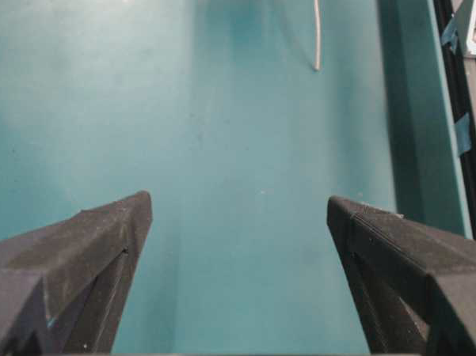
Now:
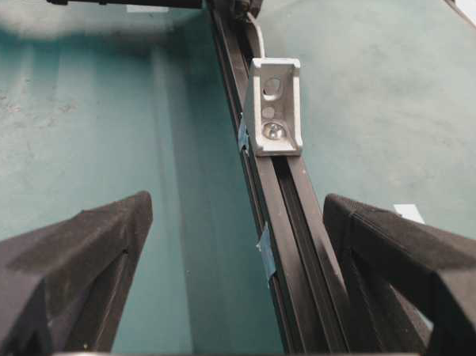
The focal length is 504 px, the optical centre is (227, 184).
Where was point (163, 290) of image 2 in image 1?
[373, 151]
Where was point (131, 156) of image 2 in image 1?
[344, 36]
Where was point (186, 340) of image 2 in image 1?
[390, 188]
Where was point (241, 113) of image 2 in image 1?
[451, 15]
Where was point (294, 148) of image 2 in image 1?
out of view
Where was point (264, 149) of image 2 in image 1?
[472, 52]
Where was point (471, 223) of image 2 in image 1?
out of view
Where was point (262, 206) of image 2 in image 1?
[464, 99]
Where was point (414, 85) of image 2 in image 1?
out of view
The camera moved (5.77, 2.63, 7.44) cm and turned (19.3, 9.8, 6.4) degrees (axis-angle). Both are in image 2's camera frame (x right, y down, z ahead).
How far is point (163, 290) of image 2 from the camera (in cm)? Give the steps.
Match in image 1: (373, 151)
Lens distortion: small
With the camera's turn undone = (373, 151) rotated by (-19.3, -9.8, -6.4) degrees = (291, 311)
Disparity in x = 291 - 163 = 128 px
Pixels from centre = 291 - 227 = 64 px
Depth = (focal length * move right - pixels from centre * move ahead) / disparity = (504 * 5.77 - 64 * 7.44) / 128 = (2908.08 - 476.16) / 128 = 2431.92 / 128 = 19.0 cm
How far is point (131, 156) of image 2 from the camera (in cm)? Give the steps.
Match in image 1: (344, 36)
Lens distortion: small
With the camera's turn undone = (344, 36) rotated by (-19.3, -9.8, -6.4) degrees = (245, 205)
Disparity in x = 245 - 131 = 114 px
Pixels from centre = 245 - 227 = 18 px
Depth = (focal length * move right - pixels from centre * move ahead) / disparity = (504 * 5.77 - 18 * 7.44) / 114 = (2908.08 - 133.92) / 114 = 2774.16 / 114 = 24.3 cm
